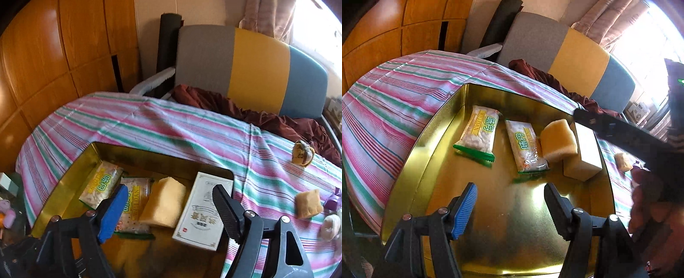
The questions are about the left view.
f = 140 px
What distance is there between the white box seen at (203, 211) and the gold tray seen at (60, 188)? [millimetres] 242 millimetres.
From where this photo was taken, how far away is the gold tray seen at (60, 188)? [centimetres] 17.2 centimetres.
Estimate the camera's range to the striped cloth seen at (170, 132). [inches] 12.3 inches.
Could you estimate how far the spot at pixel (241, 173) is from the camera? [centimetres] 22.4 centimetres.
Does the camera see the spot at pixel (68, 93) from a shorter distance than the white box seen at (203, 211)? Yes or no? No.
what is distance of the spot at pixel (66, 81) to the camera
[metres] 0.589 metres.
